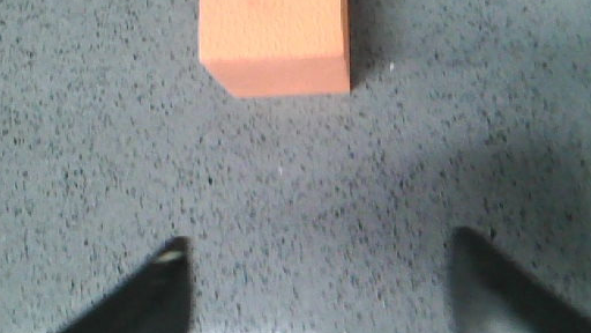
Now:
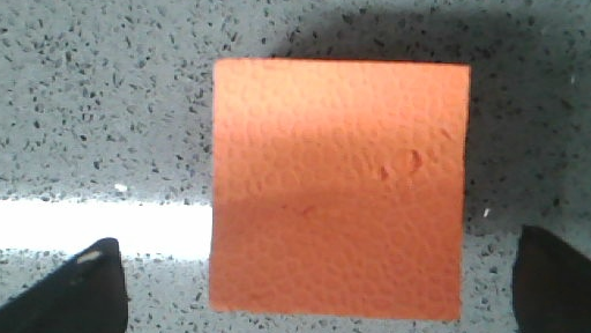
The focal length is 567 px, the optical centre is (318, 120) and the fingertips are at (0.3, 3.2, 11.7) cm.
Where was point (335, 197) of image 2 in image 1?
out of view
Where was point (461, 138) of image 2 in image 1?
out of view
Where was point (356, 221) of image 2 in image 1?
[281, 3]
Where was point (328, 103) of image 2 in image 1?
out of view
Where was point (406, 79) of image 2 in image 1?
out of view
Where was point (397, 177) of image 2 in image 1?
out of view
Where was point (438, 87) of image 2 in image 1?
out of view
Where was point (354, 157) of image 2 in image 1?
out of view
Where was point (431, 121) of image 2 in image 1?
out of view
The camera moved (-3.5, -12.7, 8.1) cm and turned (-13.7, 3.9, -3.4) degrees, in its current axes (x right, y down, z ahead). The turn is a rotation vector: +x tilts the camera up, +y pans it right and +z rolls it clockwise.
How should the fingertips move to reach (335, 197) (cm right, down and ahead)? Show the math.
In image 1: out of view, so can't triangulate
Estimated depth ≈ 13.3 cm
Right of the camera = (x - centre x) · depth / focal length = (335 - 318) · 13.3 / 567 = 0.4 cm
Down from the camera = (y - centre y) · depth / focal length = (197 - 120) · 13.3 / 567 = 1.8 cm
Offset = (right, down, depth) - fingertips = (0.4, 1.8, 13.3) - (0.3, 3.2, 11.7) = (0.1, -1.4, 1.6) cm
Between the fingers? no
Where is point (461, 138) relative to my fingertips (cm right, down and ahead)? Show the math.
In image 1: out of view, so can't triangulate
Estimated depth ≈ 13.2 cm
Right of the camera = (x - centre x) · depth / focal length = (461 - 318) · 13.2 / 567 = 3.3 cm
Down from the camera = (y - centre y) · depth / focal length = (138 - 120) · 13.2 / 567 = 0.4 cm
Offset = (right, down, depth) - fingertips = (3.3, 0.4, 13.2) - (0.3, 3.2, 11.7) = (3.0, -2.8, 1.5) cm
Between the fingers? no
